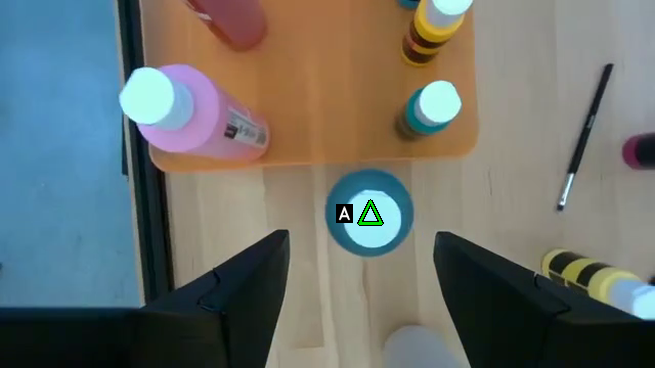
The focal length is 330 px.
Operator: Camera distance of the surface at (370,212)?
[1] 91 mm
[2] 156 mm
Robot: [2]
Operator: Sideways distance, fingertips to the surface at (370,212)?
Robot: right: 8 mm
